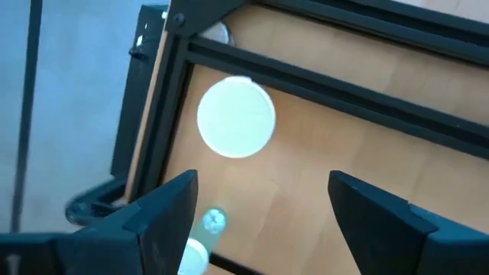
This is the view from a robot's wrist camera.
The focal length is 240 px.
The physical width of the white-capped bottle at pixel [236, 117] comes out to 1.8 inches.
